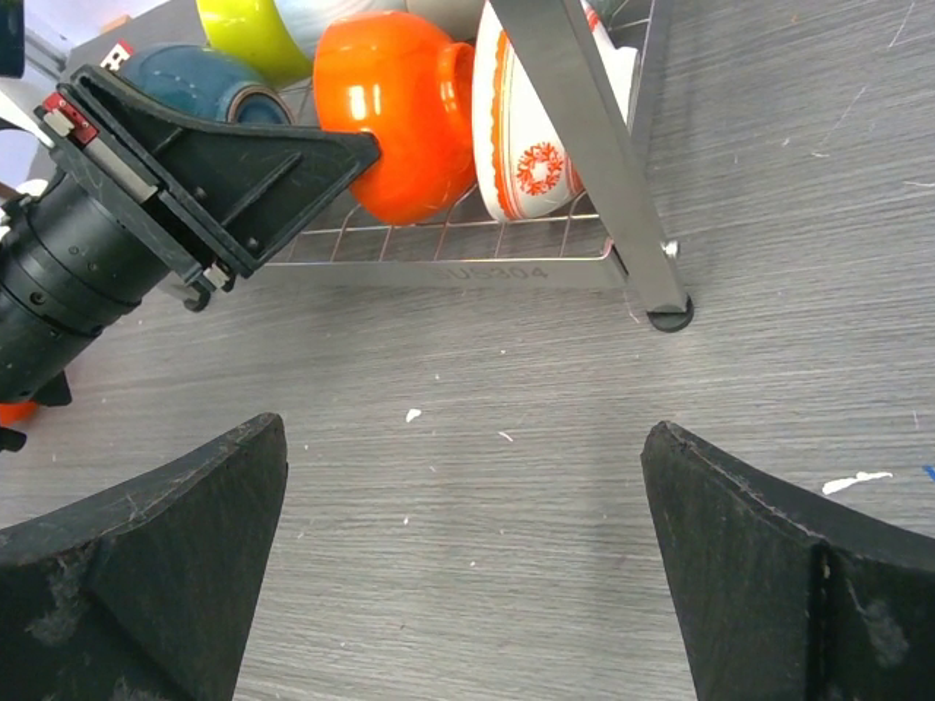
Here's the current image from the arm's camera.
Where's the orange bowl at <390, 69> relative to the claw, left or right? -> left
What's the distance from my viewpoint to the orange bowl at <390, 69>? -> 0.292 m
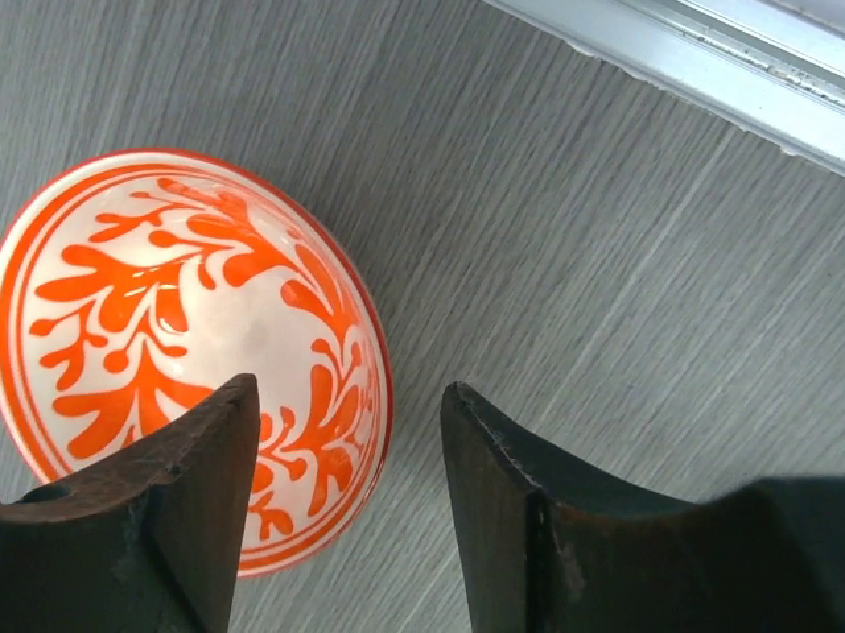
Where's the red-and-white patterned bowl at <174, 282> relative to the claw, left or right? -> left
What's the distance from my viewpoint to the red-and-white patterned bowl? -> 0.184 m
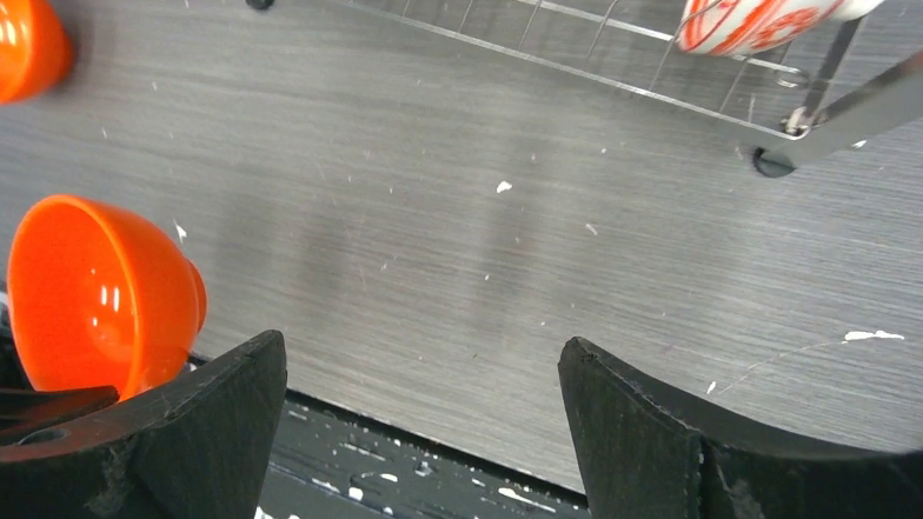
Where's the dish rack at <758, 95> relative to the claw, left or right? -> right
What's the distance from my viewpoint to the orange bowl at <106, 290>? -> 0.270 m
